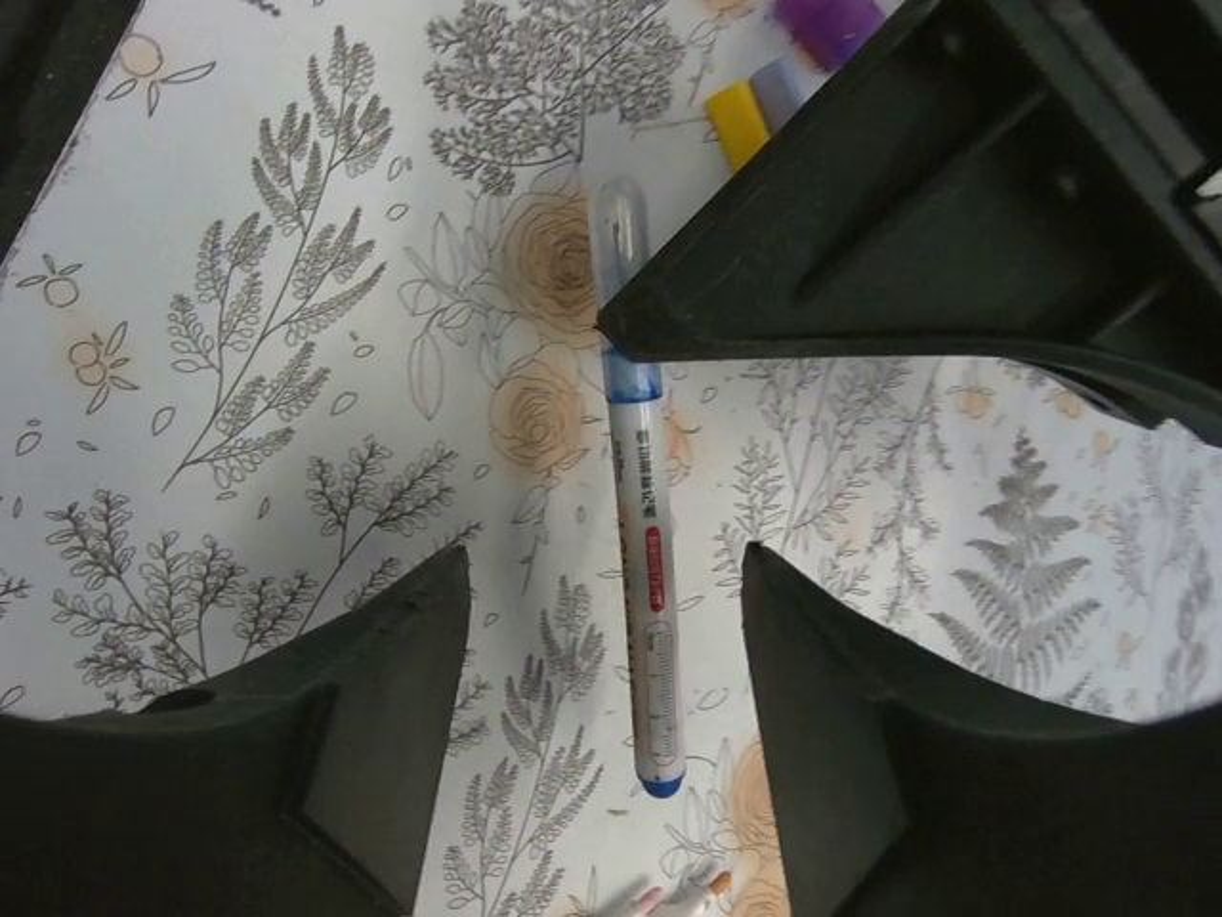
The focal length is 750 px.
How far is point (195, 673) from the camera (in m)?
0.160
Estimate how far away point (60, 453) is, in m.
0.149
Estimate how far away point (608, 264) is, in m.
0.159
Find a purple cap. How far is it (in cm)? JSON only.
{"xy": [829, 27], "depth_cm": 22.4}
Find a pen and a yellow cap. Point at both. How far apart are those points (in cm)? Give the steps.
Pen: pixel (659, 746), depth ≈ 15.6 cm
Yellow cap: pixel (736, 115), depth ≈ 21.4 cm
Difference across the image ≈ 16.1 cm
Depth difference = 21.4 - 15.6 = 5.8 cm
Distance = √(difference across the image² + depth difference²) = √(16.1² + 5.8²) = 17.1 cm
